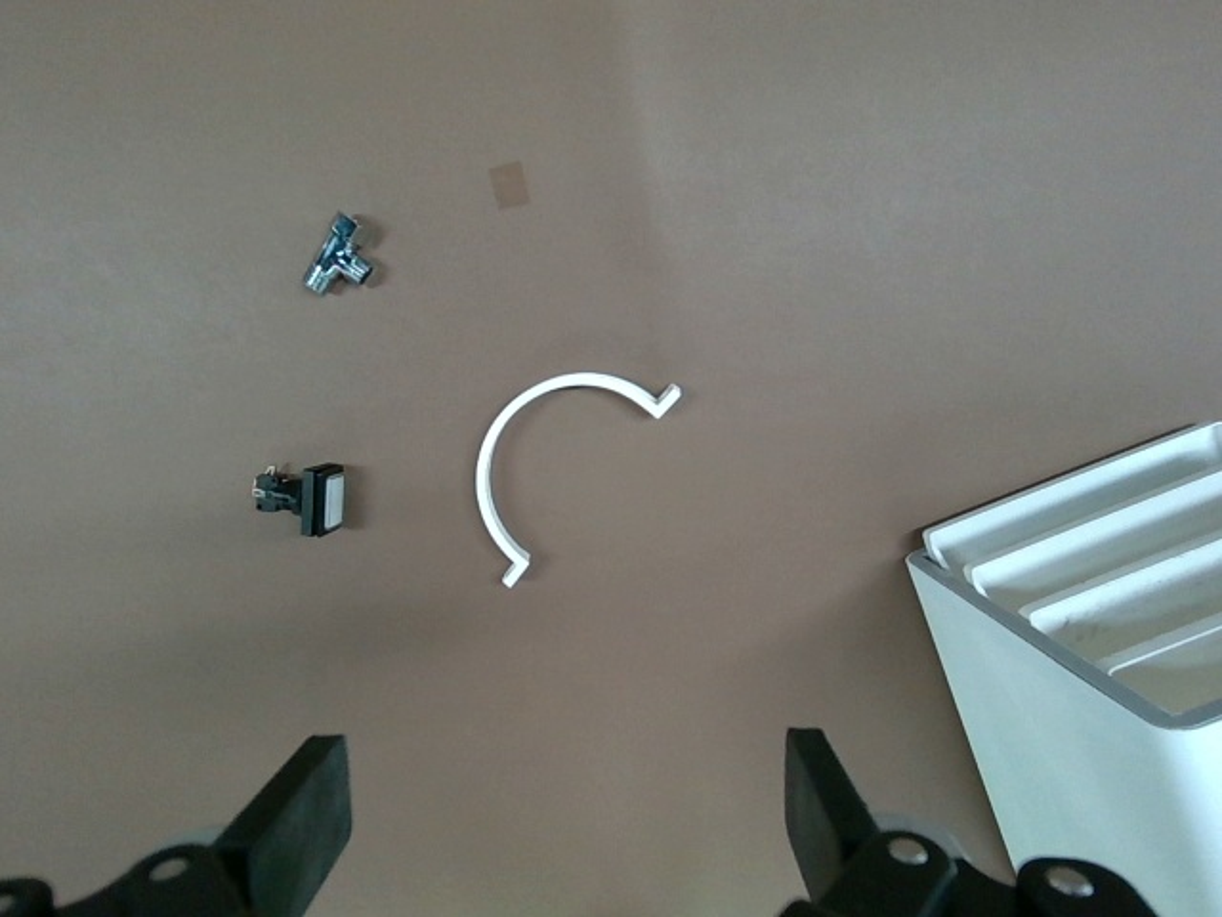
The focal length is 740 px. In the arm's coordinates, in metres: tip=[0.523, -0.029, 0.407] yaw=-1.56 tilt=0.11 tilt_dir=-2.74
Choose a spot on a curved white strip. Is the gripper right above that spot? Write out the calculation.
Curved white strip: pixel (579, 381)
Going straight down, the gripper lands at: (580, 445)
Error right in the image ≈ 0.001 m
Error up in the image ≈ 0.049 m
Image right, in the arm's axes = (cos(yaw), sin(yaw)) = (cos(-1.56), sin(-1.56)) = (0.011, -1.000)
Image up, in the arm's axes = (-sin(yaw), cos(yaw)) = (1.000, 0.011)
Move = error right × image right + error up × image up = 0.001 × (0.011, -1.000) + 0.049 × (1.000, 0.011) = (0.049, 0.000) m
Target = tip + move = (0.523, -0.029) + (0.049, 0.000) = (0.572, -0.029) m
Distance to move = √(0.049² + 0.000²) = 0.049 m
Lined up (within 0.02 m)? 0.049 ≥ 0.02, so no
